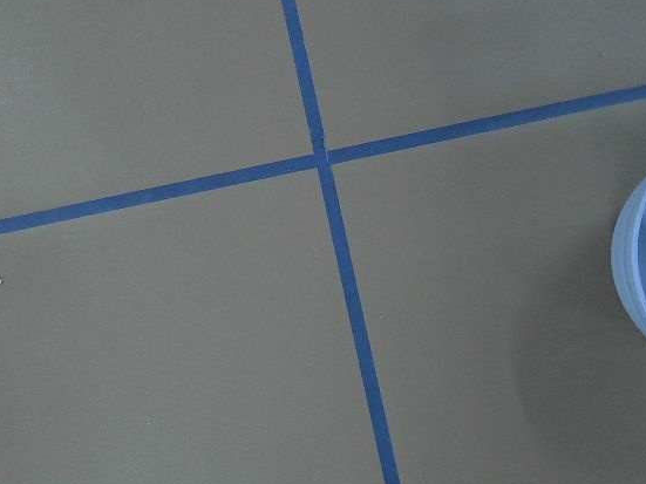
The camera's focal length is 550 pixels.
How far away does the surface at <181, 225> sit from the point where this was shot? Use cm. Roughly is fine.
37 cm, roughly.
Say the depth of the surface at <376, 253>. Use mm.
I'd estimate 371 mm.
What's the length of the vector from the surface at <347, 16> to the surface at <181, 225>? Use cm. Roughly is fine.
About 19 cm apart.
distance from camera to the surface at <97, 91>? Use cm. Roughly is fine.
Around 38 cm.
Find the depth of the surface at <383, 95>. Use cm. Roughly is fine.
Looks like 38 cm.
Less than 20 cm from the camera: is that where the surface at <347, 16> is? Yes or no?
no
